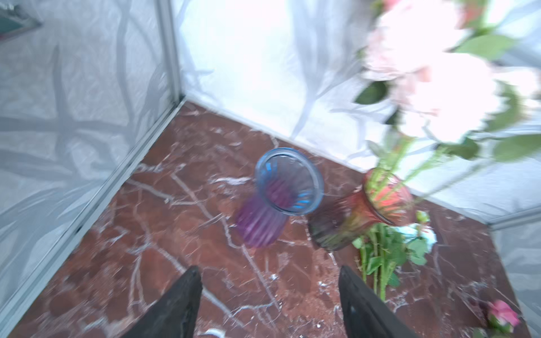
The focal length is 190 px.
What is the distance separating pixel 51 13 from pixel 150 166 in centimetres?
27.2

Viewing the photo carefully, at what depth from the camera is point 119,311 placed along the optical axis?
31.9cm

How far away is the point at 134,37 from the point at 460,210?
1.073 m

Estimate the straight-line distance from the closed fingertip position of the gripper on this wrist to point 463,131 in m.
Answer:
0.201

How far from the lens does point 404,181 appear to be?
32.8cm

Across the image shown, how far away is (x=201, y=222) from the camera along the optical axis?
0.421 m

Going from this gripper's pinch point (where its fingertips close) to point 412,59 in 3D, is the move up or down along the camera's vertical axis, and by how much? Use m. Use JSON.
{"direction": "up", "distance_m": 0.134}

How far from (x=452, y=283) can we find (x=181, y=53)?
94.6 centimetres

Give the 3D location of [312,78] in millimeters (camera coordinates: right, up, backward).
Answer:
(108, 213, -483)

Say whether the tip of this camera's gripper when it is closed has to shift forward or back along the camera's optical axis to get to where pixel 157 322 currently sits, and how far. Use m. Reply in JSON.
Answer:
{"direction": "back", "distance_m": 0.033}

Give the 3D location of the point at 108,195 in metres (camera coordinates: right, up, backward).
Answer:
(-0.338, -0.053, -0.398)

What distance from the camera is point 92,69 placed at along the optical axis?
1.095 ft

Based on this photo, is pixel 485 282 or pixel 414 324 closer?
pixel 414 324

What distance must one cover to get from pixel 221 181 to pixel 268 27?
34.8cm

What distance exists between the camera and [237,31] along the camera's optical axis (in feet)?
1.437

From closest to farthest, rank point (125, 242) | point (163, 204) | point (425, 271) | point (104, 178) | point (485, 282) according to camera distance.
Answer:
point (125, 242) < point (163, 204) < point (104, 178) < point (425, 271) < point (485, 282)

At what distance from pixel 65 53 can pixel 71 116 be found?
0.094m

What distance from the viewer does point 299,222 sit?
0.484 metres

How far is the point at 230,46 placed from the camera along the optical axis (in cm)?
46.7

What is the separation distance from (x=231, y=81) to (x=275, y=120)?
16.9 cm

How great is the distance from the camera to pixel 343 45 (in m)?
0.411

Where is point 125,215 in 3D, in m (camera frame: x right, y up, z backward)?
(-0.294, -0.090, -0.387)

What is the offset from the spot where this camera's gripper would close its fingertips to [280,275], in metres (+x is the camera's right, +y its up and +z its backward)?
(0.024, -0.167, -0.320)

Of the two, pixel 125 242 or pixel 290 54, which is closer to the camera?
pixel 125 242

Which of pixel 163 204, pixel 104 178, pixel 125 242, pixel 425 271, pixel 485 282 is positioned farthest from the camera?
pixel 485 282

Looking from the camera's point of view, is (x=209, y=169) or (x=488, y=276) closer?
(x=209, y=169)

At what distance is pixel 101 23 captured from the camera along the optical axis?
0.323 meters
